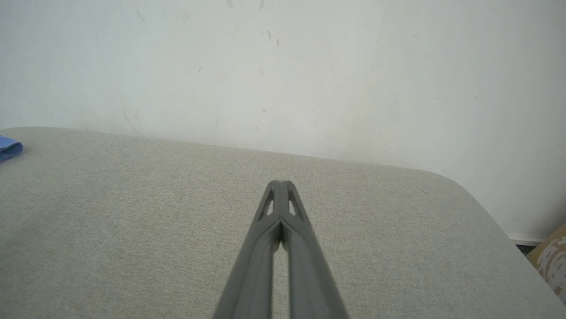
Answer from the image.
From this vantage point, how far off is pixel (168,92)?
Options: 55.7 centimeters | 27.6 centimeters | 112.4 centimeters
55.7 centimeters
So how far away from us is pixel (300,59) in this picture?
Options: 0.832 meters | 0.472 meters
0.472 meters
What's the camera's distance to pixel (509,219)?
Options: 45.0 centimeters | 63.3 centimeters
63.3 centimeters
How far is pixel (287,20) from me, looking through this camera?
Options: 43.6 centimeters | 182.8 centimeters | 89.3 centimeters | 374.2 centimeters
43.6 centimeters
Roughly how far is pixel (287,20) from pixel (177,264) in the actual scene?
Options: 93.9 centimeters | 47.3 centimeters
47.3 centimeters
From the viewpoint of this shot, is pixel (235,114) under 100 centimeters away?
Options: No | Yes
Yes
